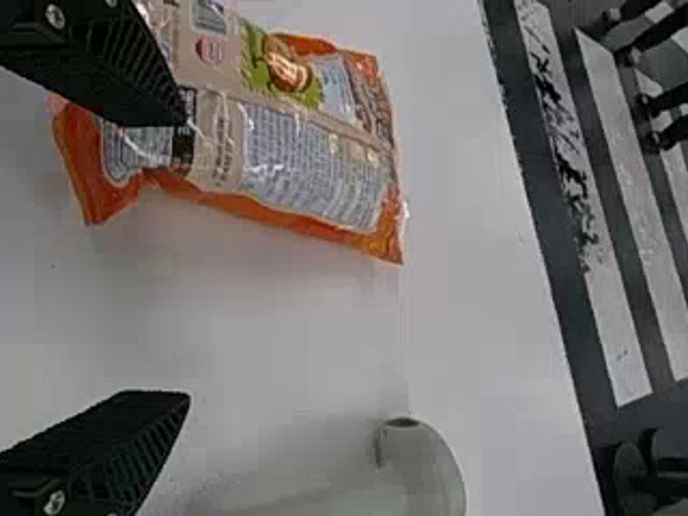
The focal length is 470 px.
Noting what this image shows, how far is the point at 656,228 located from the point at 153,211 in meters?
3.356

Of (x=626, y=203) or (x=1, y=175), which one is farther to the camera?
(x=626, y=203)

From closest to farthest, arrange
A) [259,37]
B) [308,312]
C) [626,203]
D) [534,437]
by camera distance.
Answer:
[259,37]
[308,312]
[534,437]
[626,203]

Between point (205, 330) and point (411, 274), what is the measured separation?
7.18 inches

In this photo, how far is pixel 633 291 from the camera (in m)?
2.424

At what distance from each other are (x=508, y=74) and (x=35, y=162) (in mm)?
2343

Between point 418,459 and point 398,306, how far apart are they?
5.18 inches

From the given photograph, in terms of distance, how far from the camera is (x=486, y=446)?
0.387 meters

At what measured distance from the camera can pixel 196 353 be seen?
26.7 cm

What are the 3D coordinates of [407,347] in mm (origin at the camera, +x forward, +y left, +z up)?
(364, -50, -70)

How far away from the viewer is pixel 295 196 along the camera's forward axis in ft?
0.877

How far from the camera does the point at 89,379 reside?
23.2cm

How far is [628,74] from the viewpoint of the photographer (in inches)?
132.81

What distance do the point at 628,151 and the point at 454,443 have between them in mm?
3232

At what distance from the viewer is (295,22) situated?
38.8cm

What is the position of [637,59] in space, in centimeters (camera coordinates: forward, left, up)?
(358.3, -232.4, 157.7)

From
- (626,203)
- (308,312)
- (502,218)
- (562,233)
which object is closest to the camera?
(308,312)

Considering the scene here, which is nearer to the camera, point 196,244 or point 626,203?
point 196,244

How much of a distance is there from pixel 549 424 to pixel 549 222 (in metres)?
1.819

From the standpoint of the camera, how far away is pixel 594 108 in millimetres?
2778

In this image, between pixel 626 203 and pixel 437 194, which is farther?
pixel 626 203

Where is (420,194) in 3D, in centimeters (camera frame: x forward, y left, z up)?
(42.4, -7.0, 5.8)

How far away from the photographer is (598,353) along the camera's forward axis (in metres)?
2.040
